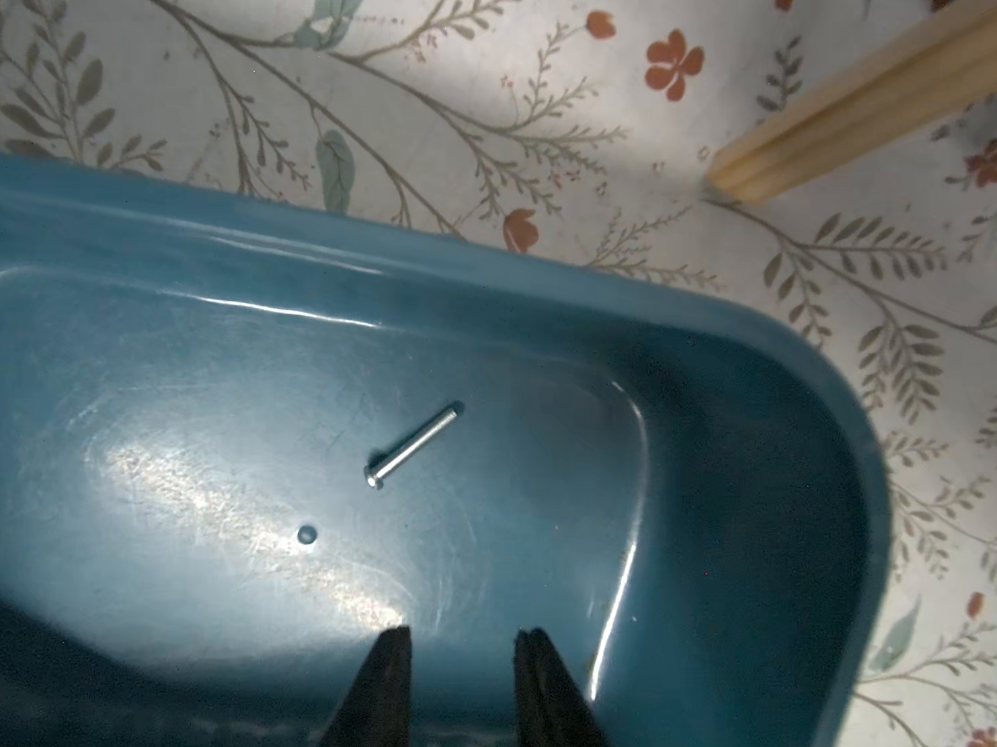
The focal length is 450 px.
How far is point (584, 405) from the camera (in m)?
0.15
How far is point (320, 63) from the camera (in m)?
0.12
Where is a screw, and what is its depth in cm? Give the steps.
Pixel: (387, 463)
Edges: (367, 483), (453, 403)
Size in the image = √((453 − 367)² + (483 − 403)²) = 117 px
Physical size ≈ 3.6 cm
Depth = focal length × physical size / size in the image = 450 × 3.6 / 117 = 13.8 cm
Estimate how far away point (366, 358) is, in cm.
13.7
